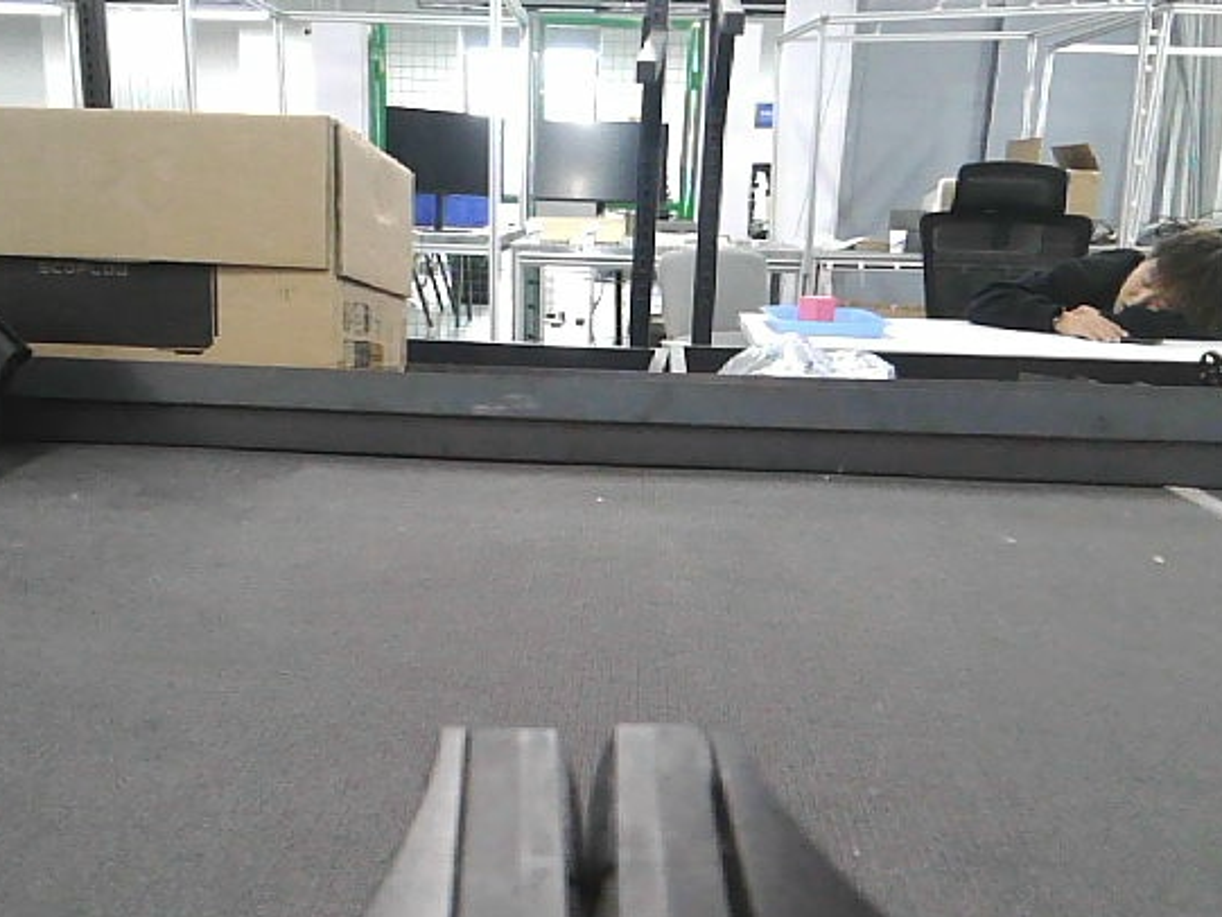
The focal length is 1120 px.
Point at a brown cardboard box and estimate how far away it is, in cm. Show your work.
Position in the image: (138, 236)
Opposite edges: (129, 354), (138, 110)
Apparent span = sqrt((138 - 129)^2 + (354 - 110)^2) = 244 px
True span: about 20.6 cm
Distance from the camera = focal length * true span / apparent span = 1120 * 20.6 / 244 = 94.6 cm
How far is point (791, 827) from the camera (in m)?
0.10
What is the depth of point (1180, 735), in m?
0.51
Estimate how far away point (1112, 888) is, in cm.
39.3
